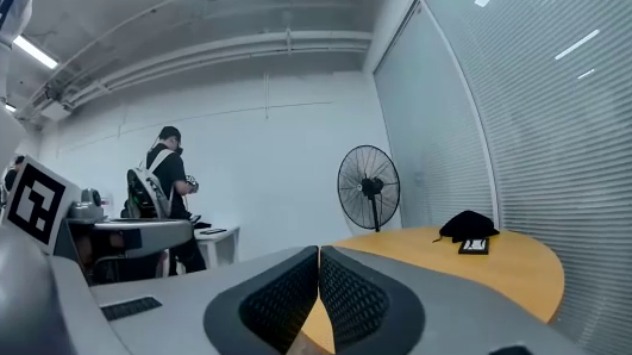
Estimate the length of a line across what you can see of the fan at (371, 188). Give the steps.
True span ≈ 55.2 cm
Opposite edges: (338, 188), (399, 188)
Apparent span = 399 - 338 = 61 px
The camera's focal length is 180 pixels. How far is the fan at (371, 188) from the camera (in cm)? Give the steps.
Depth = focal length × true span / apparent span = 180 × 55.2 / 61 = 162.9 cm
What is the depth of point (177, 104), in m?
2.005
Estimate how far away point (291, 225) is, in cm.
184.4
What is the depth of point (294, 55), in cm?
229.9
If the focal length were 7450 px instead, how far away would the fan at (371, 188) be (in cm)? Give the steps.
Depth = focal length × true span / apparent span = 7450 × 55.2 / 61 = 6741.6 cm
